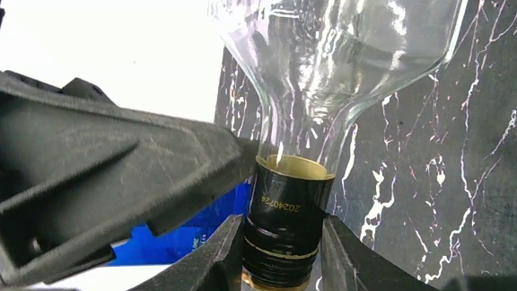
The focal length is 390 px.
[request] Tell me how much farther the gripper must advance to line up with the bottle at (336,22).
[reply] 32 millimeters
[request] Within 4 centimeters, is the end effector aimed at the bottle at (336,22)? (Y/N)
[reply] N
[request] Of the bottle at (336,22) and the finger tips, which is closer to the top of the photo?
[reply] the bottle at (336,22)
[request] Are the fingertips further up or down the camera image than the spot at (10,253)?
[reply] up
